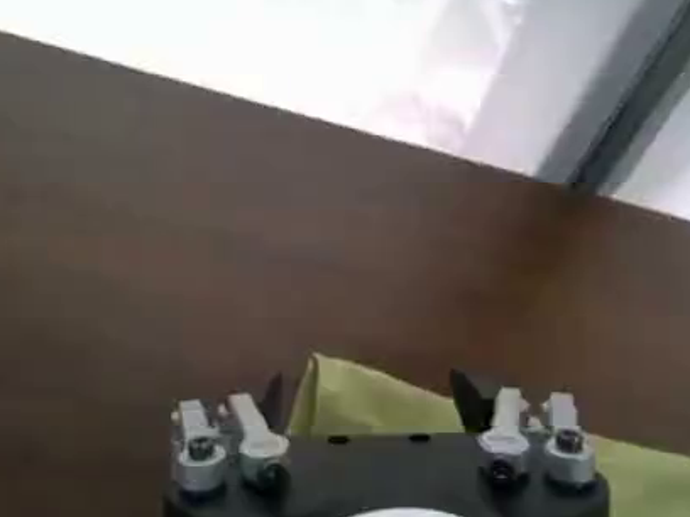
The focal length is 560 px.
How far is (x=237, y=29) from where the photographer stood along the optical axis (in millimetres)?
518

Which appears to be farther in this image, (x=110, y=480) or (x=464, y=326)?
(x=464, y=326)

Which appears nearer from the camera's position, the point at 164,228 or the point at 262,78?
the point at 164,228

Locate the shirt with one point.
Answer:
[371, 404]

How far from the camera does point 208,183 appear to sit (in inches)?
12.48

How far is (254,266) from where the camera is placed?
11.05 inches

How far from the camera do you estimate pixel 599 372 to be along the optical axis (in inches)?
11.23

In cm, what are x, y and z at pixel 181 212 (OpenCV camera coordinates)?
(-8.7, -2.5, 29.5)

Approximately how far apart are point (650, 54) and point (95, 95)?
1.599 ft

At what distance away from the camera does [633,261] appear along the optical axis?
0.364m

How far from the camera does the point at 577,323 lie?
1.009 feet

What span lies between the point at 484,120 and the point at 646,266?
10.53 inches

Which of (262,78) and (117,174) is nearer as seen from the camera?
(117,174)

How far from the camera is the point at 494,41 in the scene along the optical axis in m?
0.523

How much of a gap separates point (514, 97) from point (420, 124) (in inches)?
3.86

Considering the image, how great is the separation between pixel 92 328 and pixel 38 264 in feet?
0.147

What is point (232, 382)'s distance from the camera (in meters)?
0.231

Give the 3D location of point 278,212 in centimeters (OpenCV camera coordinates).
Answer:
(-3.7, -2.6, 31.3)
